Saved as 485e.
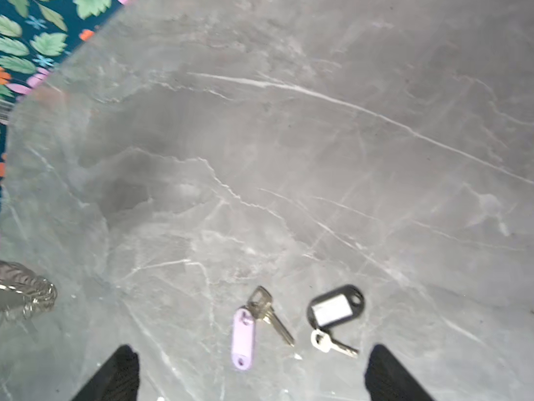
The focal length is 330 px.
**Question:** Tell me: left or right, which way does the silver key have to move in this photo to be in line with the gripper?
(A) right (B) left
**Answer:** B

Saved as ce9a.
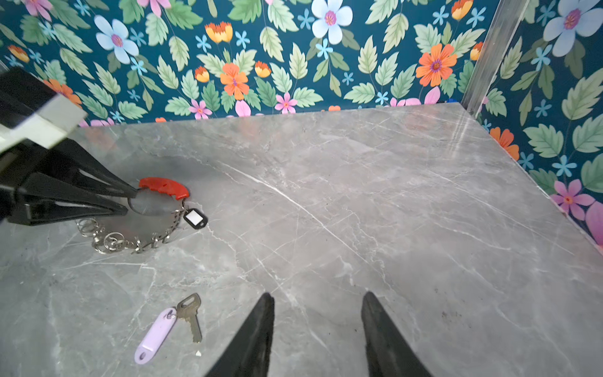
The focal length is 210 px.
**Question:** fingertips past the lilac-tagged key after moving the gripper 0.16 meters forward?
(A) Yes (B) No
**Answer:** A

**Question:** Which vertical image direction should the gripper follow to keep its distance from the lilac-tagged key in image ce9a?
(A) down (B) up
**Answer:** B

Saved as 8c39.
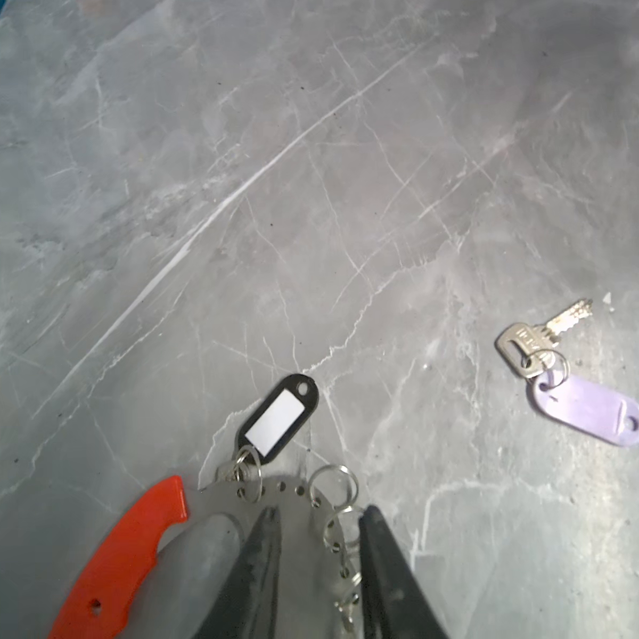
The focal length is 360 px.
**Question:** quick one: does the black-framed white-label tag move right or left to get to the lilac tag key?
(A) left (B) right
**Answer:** B

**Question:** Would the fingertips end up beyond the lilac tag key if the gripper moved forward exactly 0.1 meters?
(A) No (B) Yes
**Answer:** B

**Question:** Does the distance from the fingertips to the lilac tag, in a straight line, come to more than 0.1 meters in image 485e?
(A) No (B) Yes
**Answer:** B

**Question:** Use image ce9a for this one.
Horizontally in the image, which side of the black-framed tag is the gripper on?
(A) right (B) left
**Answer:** A

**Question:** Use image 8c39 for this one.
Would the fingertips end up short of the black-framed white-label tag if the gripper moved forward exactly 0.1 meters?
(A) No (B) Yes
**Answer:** A

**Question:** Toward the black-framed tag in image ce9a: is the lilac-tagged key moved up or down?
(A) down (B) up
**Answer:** B

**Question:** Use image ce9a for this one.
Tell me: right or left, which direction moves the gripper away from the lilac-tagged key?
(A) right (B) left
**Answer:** A

